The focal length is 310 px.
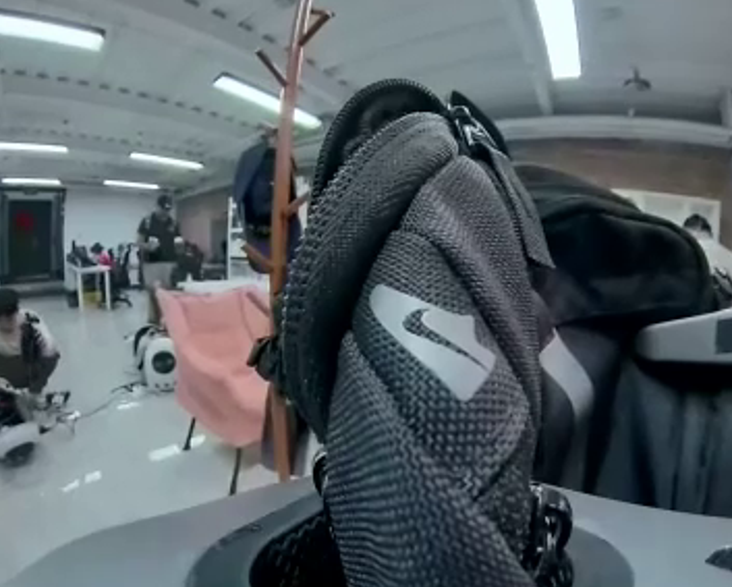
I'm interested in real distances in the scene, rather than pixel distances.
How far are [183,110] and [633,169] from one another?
529.4 centimetres

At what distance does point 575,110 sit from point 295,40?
11.148ft

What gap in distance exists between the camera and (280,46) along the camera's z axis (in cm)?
242.0

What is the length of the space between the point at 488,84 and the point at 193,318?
328.7cm

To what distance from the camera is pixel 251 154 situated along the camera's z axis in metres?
0.623

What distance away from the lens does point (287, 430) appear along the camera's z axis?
69.7 cm

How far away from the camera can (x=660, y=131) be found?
1.980 metres

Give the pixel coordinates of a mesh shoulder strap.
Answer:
(421, 409)

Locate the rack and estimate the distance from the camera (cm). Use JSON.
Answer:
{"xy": [280, 243], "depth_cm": 63.4}

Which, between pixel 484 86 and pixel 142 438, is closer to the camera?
pixel 142 438

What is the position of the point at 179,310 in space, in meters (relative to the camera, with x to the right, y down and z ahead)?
(-0.966, 0.074, 1.515)

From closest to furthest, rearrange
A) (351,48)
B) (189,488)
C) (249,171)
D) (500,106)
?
(249,171), (189,488), (351,48), (500,106)

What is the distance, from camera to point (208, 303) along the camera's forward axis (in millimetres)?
1680

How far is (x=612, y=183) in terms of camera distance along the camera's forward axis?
2.547 m

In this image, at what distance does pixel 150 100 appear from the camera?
323.7 centimetres

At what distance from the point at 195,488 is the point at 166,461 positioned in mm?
301

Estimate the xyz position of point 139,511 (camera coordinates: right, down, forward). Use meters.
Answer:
(-1.019, 0.928, 1.047)

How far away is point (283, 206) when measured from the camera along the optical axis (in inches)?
24.75

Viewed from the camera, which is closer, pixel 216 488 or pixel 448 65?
pixel 216 488
